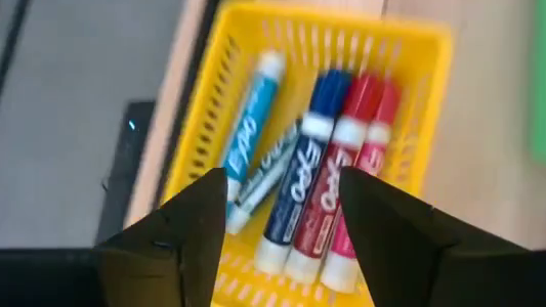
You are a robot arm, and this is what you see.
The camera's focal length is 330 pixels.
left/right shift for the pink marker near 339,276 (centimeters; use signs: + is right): 3.3
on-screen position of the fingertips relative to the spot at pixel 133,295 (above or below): above
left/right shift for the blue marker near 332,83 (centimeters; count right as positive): 3.1
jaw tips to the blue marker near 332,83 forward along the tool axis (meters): 0.080
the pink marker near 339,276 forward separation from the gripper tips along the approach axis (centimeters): 3.9
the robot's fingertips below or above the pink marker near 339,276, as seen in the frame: above
